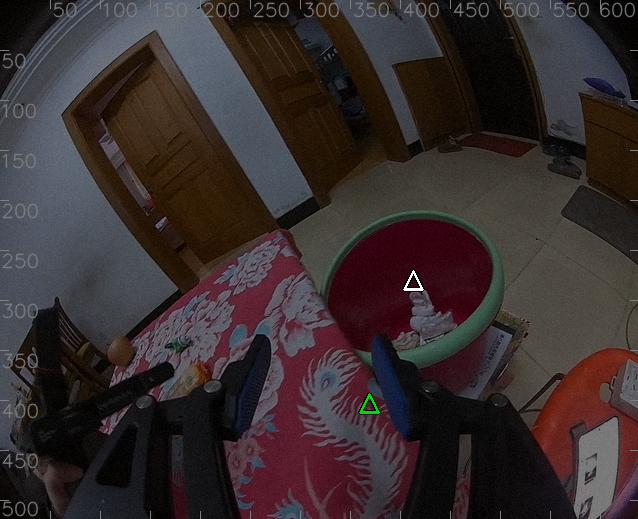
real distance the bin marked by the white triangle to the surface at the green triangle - 310 mm
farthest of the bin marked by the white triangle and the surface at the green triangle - the bin marked by the white triangle
